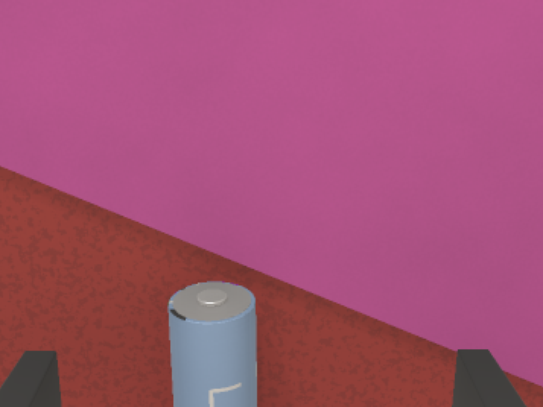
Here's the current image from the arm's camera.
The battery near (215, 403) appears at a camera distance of 0.171 m.
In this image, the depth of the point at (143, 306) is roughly 0.185 m.
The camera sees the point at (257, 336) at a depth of 0.189 m.
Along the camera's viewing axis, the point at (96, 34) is 0.158 m out.
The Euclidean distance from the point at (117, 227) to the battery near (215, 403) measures 0.049 m.
